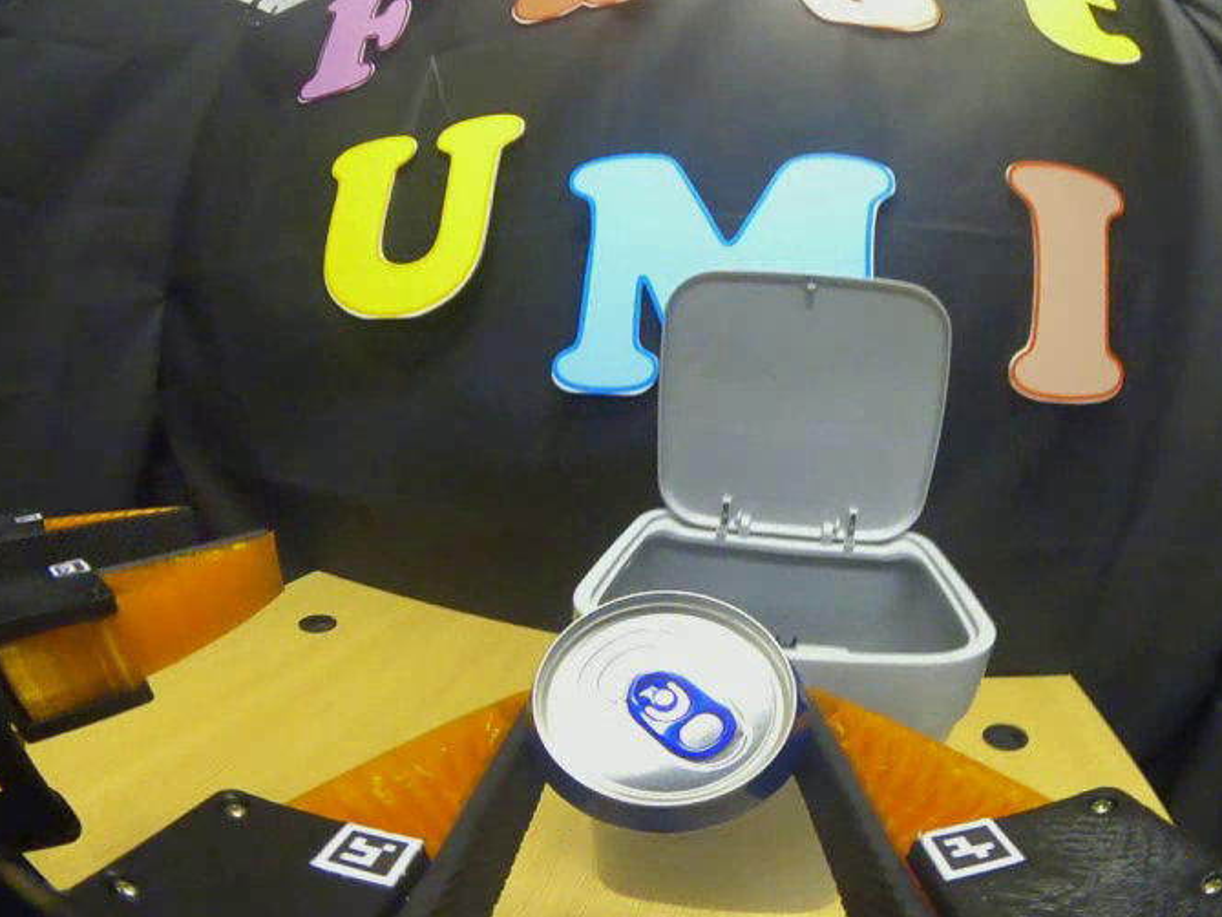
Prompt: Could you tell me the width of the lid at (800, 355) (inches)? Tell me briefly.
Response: The lid at (800, 355) has a width of 7.6 in.

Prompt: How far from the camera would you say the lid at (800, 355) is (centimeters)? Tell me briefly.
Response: The estimated depth of the lid at (800, 355) from the camera is 36.4 cm.

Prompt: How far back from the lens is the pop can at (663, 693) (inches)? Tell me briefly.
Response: In camera coordinates, the pop can at (663, 693) has a depth of 4.8 in.

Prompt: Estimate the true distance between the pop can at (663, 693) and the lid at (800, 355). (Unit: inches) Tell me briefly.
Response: The straight-line distance between the pop can at (663, 693) and the lid at (800, 355) is 11.4 in.

